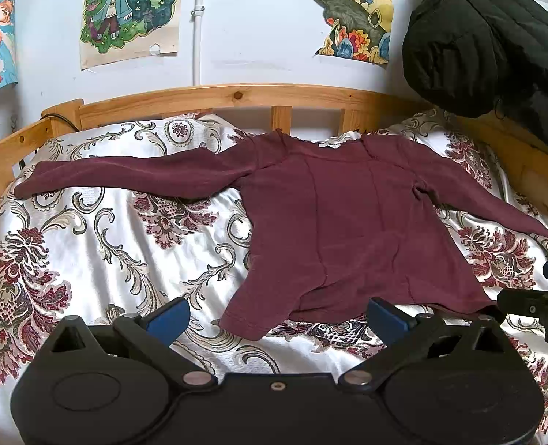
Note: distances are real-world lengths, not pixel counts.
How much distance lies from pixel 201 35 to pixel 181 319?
0.652 m

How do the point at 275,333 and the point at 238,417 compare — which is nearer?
the point at 238,417

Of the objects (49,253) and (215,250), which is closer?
(49,253)

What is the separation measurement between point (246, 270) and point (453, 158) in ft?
1.687

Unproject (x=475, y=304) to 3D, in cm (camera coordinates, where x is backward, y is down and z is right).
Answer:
(-25.5, 9.8, 24.6)

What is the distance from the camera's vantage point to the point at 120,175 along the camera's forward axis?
1.128 ft

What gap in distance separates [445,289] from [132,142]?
544 mm

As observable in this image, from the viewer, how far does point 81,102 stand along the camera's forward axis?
0.482 meters

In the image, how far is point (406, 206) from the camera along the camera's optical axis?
1.485 feet

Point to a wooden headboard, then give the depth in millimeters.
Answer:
(238,94), 567 millimeters

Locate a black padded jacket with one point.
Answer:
[487,44]

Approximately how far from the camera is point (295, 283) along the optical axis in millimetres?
274

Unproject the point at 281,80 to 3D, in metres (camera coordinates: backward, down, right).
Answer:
(-0.634, -0.363, 0.019)

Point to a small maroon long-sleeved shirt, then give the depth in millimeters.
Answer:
[341,222], 421 millimeters

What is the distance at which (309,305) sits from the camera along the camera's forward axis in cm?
27.8

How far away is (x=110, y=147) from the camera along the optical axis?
0.385 metres

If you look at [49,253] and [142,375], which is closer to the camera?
[142,375]

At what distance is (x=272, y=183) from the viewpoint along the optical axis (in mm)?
480

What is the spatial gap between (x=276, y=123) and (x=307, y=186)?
9.30 inches

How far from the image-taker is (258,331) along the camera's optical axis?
0.235 metres
